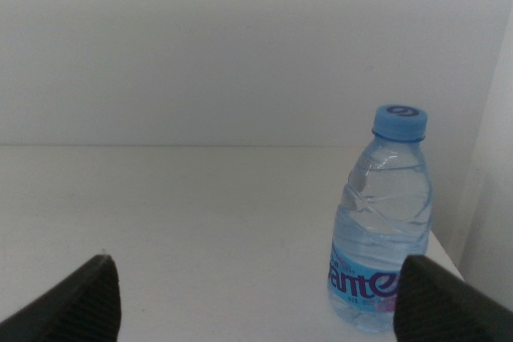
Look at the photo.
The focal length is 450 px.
Question: my fingertips and the bottle: how far apart? [centimetres]
Answer: 19.8

Question: How far ahead, along the approach direction, is the blue cap from the gripper fingers? [centimetres]
Answer: 16.6

Question: Left/right offset of the blue cap with respect to the end effector? [centimetres]
Answer: right: 9.2

Question: How much up-down offset separates the blue cap from the TCP's approach line in the tool frame? [centimetres]
Answer: up: 0.2

